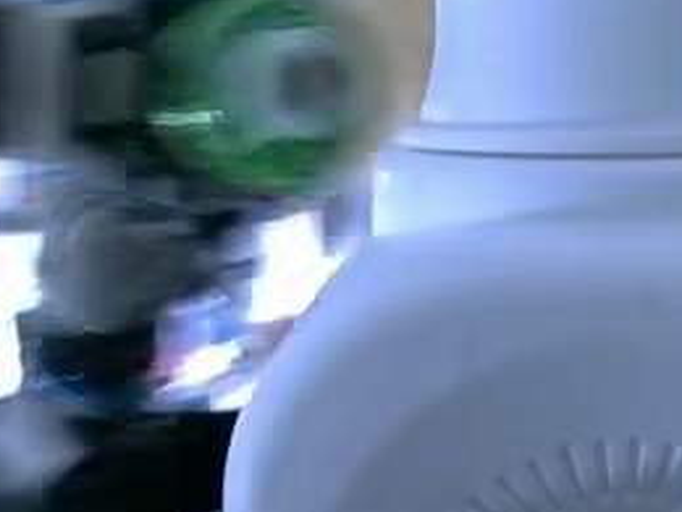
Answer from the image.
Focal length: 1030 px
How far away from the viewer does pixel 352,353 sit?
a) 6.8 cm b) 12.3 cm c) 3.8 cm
a
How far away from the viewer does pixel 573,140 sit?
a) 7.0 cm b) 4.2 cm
a
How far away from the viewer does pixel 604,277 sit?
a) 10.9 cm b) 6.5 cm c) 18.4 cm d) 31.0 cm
b
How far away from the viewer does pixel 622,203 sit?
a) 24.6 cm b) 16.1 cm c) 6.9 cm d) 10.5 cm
c
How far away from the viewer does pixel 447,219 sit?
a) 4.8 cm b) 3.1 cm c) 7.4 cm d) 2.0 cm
c
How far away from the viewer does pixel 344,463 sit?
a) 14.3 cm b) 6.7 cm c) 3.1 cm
b
